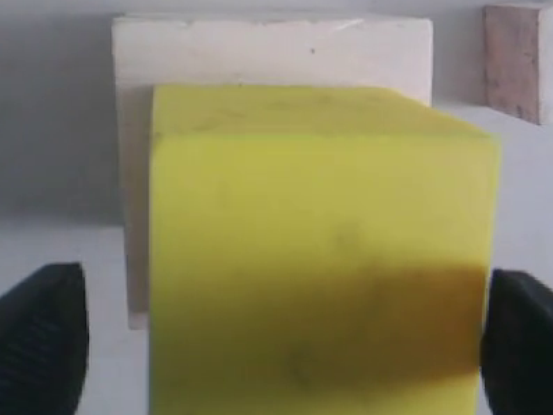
Input: Please report the distance between the lens and point x=263, y=233.
Output: 11.2 cm.
Input: Of point x=88, y=385 and point x=361, y=18, which is a longer way from the camera?
Output: Point x=88, y=385.
Input: How much more distant than point x=215, y=359 is point x=14, y=276?
Output: 13.6 cm.
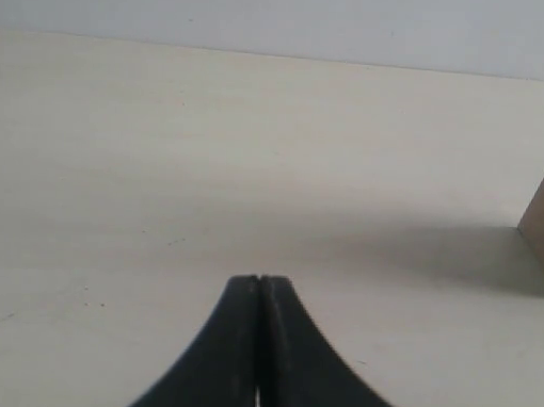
Input: Please report the distance between the lens and point x=10, y=118.
Output: 46.9 cm.
Input: Of point x=228, y=332 and point x=479, y=116, which is a longer way from the camera?
Output: Point x=479, y=116.
Input: How much more distant than point x=283, y=358 is point x=387, y=369?
Output: 23.5 cm.
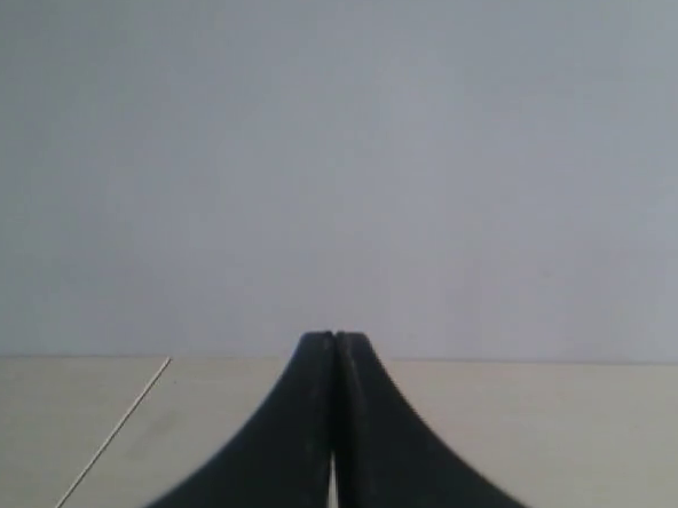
Input: Please report the distance between the lens and point x=496, y=420.
Output: 65.3 cm.
Input: Of point x=281, y=365 and point x=104, y=52, which is a longer way from the camera?
Output: Point x=281, y=365.
Input: How much more distant than point x=542, y=77 is point x=56, y=180?
Output: 12.0 cm.
